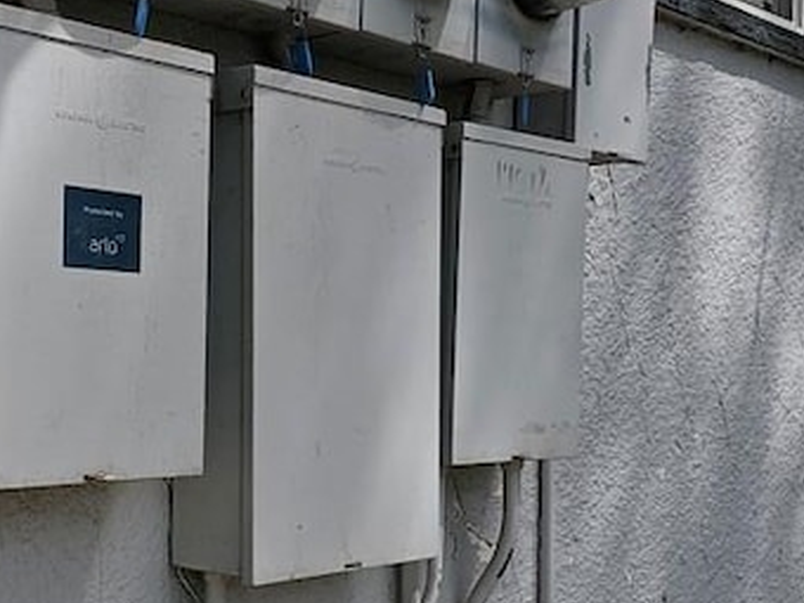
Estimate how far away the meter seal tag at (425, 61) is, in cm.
201.2
